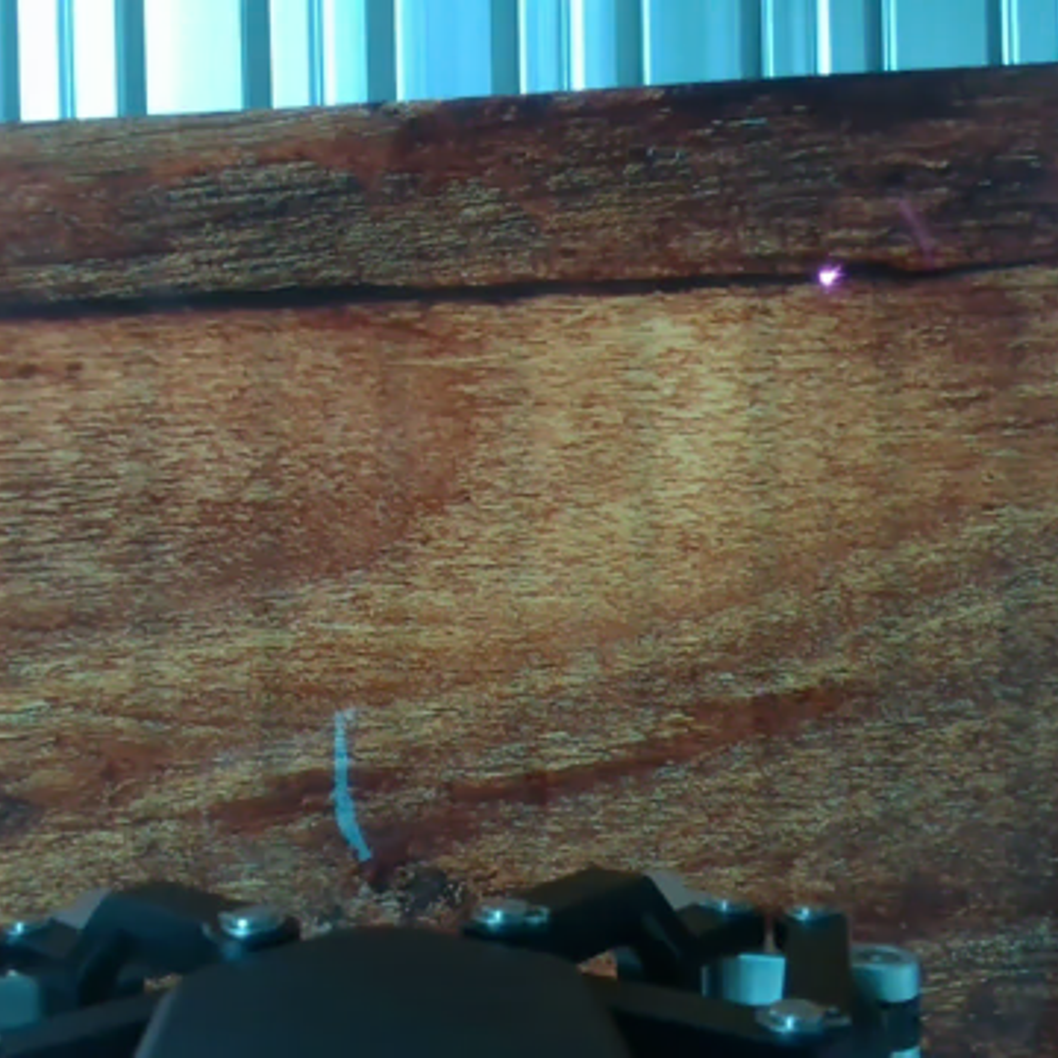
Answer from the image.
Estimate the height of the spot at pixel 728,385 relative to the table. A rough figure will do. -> Its height is 0 mm.
